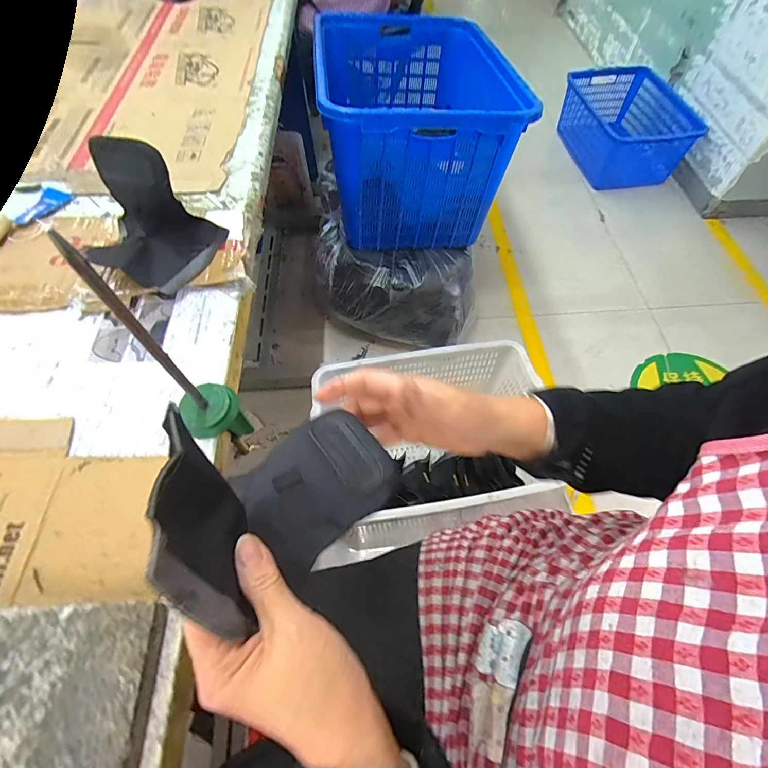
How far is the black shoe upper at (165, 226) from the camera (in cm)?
47.0
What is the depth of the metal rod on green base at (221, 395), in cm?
34.5
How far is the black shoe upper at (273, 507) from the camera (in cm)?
24.6
